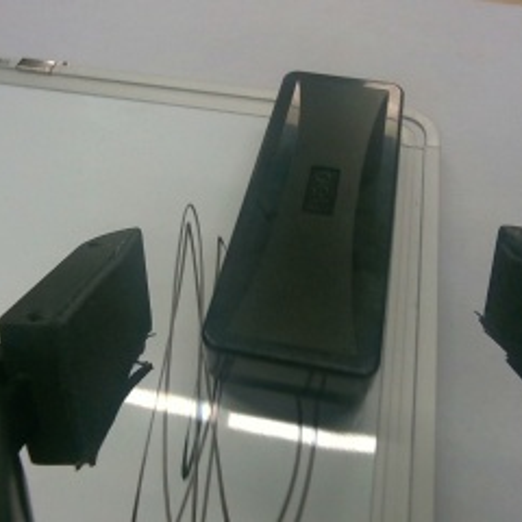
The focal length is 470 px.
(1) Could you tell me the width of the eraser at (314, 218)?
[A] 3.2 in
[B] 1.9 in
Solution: B
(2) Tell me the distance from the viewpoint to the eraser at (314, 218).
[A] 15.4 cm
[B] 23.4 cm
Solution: A
